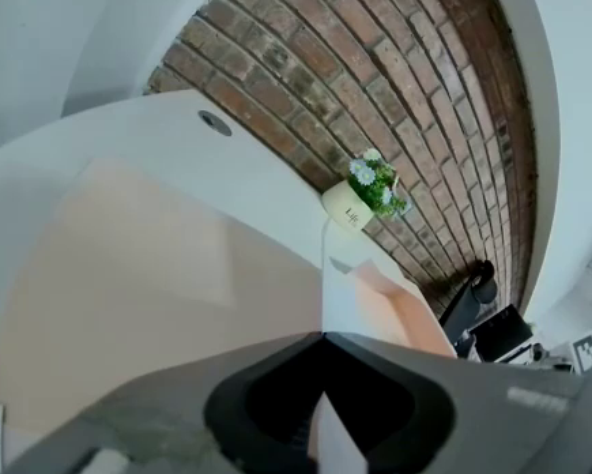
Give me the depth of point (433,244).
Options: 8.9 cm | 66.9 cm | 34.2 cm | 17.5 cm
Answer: 66.9 cm
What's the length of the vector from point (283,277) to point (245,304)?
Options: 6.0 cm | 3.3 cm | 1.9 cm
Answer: 6.0 cm
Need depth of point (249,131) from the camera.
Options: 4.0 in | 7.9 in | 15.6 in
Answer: 15.6 in
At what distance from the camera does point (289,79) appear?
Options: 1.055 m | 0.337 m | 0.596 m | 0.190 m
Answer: 0.337 m
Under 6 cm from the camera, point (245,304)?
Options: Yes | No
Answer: No
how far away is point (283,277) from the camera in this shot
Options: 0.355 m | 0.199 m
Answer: 0.199 m
